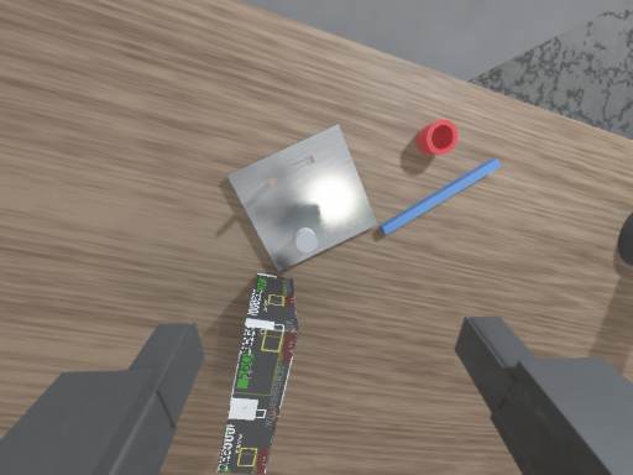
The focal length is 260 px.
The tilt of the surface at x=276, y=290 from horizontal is 90°.
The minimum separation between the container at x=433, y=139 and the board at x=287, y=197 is 6.9 centimeters.
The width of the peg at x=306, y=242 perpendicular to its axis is 2.0 centimeters.
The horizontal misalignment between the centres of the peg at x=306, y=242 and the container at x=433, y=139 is 16.3 centimeters.
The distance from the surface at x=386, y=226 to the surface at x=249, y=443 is 22.5 centimeters.
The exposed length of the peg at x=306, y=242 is 2.0 centimeters.
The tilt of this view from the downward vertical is 15°.
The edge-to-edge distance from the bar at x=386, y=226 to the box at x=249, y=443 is 11.0 centimeters.
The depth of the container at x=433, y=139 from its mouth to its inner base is 1.6 centimeters.
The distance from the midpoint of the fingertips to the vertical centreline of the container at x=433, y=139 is 16.4 centimeters.
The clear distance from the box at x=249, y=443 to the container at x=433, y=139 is 18.8 centimeters.
